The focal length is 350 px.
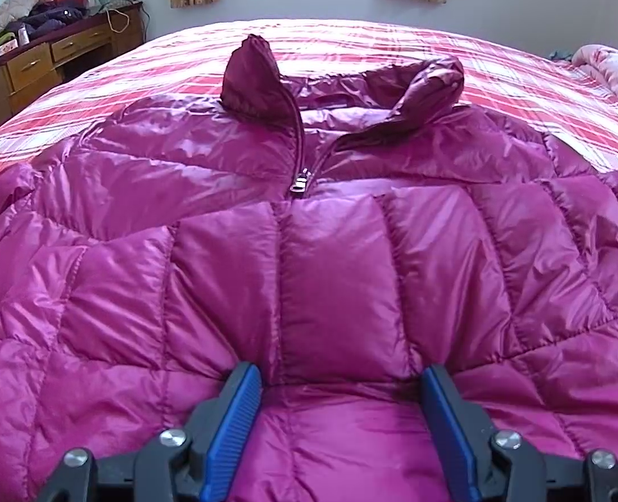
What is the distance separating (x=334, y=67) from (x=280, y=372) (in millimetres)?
461

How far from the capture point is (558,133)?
31.5 cm

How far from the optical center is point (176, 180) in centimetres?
19.5

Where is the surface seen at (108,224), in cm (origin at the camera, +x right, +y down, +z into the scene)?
(-11.1, -1.7, 17.0)

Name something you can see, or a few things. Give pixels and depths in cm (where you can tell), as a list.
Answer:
- folded sleeve (346,441): 9.3 cm
- brown wooden dresser (40,62)
- jacket (130,293): 12.9 cm
- collar (256,79): 23.0 cm
- dark zipper (298,180): 21.1 cm

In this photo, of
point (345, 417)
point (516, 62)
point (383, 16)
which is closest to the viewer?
point (345, 417)

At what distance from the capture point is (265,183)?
204mm

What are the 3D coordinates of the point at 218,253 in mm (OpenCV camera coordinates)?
(-37, 1, 140)

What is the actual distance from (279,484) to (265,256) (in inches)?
3.35

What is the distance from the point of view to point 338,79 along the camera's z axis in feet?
1.041

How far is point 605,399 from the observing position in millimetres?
80

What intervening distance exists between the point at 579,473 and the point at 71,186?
266 millimetres

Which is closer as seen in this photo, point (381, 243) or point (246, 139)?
point (381, 243)

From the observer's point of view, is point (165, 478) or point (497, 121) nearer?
point (165, 478)

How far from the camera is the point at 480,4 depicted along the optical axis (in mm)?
1397

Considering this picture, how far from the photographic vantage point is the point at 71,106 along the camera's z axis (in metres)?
0.458

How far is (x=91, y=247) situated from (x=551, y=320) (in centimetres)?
20.7

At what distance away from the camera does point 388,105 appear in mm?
291
